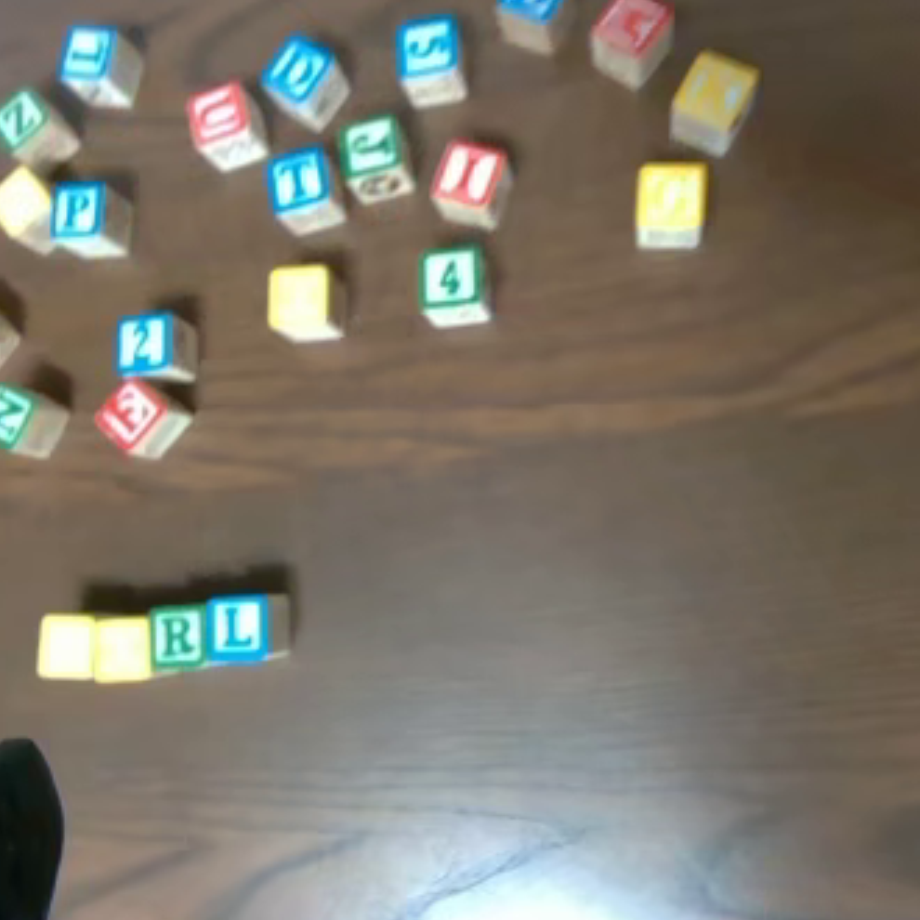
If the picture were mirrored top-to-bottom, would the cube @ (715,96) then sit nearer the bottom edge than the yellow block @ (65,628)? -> Yes.
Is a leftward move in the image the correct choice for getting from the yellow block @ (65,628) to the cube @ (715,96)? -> No.
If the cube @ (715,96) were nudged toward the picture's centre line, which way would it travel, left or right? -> Left.
